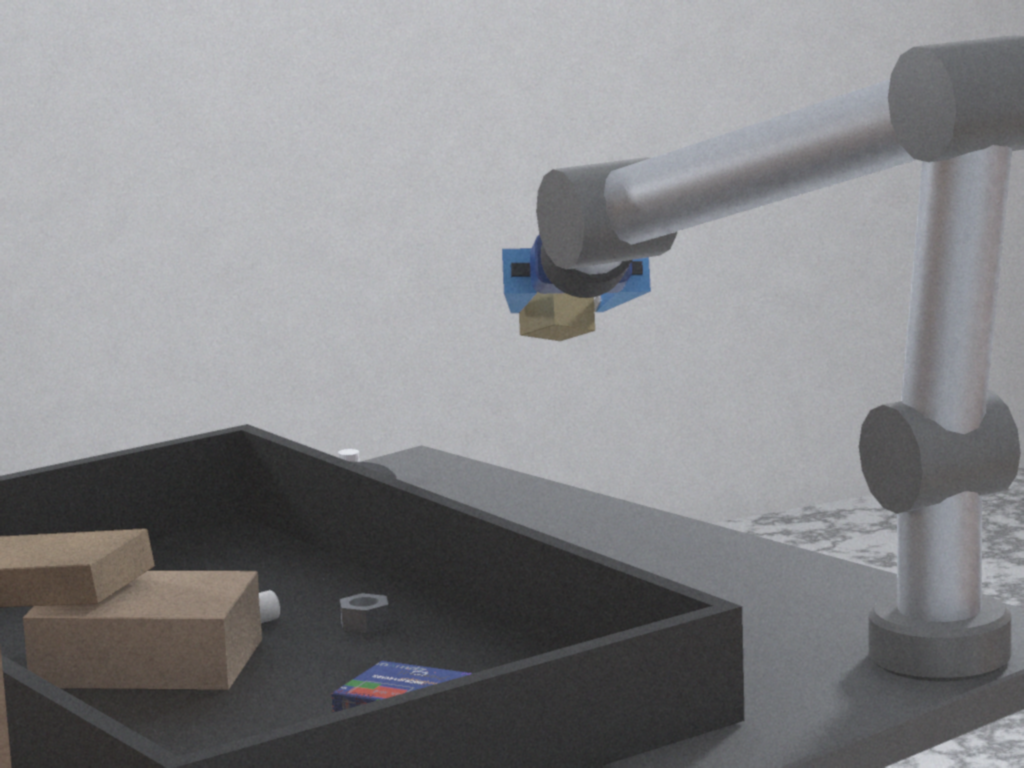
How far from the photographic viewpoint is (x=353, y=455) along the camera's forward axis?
2.276 metres

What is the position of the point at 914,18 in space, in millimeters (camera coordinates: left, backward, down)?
(-750, -5196, -681)

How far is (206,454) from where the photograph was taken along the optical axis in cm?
215.7

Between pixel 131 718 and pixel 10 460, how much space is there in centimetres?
292.3

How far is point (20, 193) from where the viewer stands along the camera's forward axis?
14.909 feet

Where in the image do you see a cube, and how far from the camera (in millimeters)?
(557, 317), 2214 millimeters

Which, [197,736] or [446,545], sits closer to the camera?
[197,736]

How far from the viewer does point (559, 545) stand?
1.848 m

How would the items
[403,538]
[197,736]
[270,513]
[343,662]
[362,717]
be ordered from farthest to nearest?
[270,513]
[403,538]
[343,662]
[197,736]
[362,717]

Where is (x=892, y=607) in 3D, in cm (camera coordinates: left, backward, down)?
(-24.9, -182.7, 14.7)

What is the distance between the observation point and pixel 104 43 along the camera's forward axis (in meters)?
4.552

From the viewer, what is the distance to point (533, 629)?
1.884 meters

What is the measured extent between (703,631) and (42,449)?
10.127 feet

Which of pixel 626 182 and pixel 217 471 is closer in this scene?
pixel 626 182

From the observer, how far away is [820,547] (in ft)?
16.614

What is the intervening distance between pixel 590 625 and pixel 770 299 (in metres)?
3.403

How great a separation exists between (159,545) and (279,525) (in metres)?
0.093

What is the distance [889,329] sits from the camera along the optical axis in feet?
17.437
